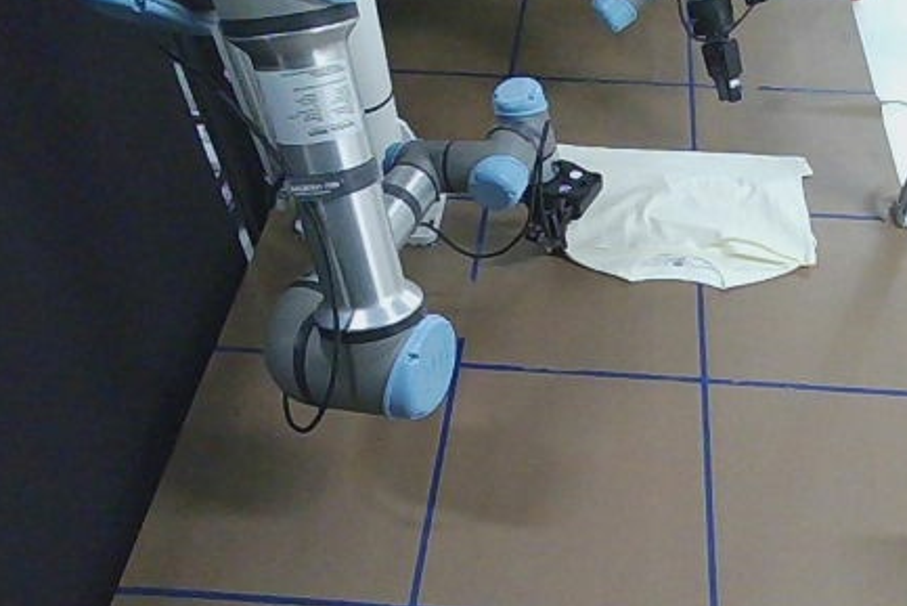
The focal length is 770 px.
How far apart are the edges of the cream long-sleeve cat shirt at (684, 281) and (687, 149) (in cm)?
32.3
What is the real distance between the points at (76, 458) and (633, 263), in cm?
89.8
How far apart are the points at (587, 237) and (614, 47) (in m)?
0.629
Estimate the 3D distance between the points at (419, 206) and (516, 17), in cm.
99.3
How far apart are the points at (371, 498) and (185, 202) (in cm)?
56.5
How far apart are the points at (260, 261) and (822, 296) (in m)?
0.992
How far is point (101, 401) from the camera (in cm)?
104.7
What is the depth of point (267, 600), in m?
1.024
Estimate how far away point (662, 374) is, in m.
1.240
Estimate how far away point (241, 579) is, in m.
1.041
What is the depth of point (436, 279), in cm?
135.6
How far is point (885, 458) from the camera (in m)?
1.155
